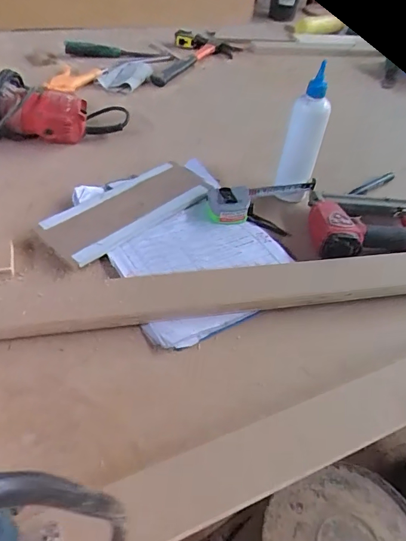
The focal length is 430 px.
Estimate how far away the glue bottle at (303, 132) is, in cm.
61.4
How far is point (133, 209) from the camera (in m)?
0.59
